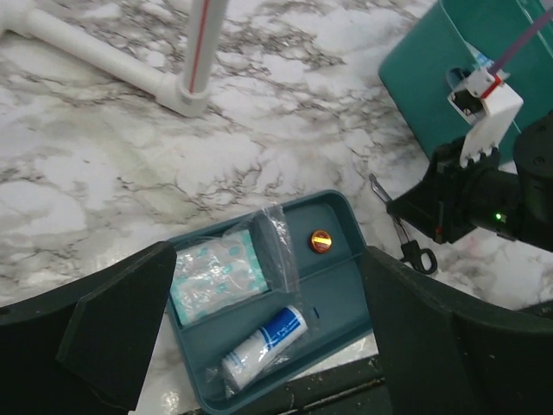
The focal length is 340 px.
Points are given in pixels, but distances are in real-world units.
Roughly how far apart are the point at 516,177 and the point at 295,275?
0.712 ft

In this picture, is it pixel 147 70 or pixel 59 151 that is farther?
pixel 147 70

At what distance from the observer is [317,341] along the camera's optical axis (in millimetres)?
350

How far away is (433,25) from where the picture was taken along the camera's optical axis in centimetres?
39.4

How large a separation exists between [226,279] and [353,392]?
18.4 centimetres

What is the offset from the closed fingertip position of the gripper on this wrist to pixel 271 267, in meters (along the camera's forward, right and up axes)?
(0.184, -0.001, -0.036)

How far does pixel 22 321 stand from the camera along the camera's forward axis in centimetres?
6.5

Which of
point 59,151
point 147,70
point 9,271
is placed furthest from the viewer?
point 147,70

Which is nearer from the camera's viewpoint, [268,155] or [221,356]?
[221,356]

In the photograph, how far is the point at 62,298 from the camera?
0.277 feet

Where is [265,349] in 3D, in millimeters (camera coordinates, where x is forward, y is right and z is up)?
(300, -12, -123)

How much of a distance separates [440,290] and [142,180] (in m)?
0.306

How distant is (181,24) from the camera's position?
39.7 centimetres

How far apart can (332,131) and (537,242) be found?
0.249 m

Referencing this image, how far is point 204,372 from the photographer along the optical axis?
0.990 ft

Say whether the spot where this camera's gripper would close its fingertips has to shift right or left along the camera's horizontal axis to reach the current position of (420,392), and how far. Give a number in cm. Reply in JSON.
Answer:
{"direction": "right", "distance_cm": 4.3}

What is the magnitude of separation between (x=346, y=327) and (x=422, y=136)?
28.4cm

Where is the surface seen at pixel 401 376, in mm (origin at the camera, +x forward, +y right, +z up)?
(99, 36, -49)

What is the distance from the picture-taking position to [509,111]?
294 millimetres

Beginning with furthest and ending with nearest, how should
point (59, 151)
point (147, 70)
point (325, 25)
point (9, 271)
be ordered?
point (325, 25)
point (147, 70)
point (59, 151)
point (9, 271)

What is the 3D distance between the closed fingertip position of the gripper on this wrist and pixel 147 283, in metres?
0.050

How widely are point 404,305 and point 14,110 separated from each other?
0.373 meters

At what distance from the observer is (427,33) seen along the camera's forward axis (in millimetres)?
403

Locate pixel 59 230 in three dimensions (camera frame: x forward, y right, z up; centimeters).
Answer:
(29.7, -19.5, -1.7)

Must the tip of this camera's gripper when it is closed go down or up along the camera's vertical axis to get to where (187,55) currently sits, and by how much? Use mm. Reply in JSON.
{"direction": "up", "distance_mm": 151}

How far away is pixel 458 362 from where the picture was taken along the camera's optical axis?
0.222ft

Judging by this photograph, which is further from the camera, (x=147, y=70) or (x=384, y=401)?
(x=384, y=401)
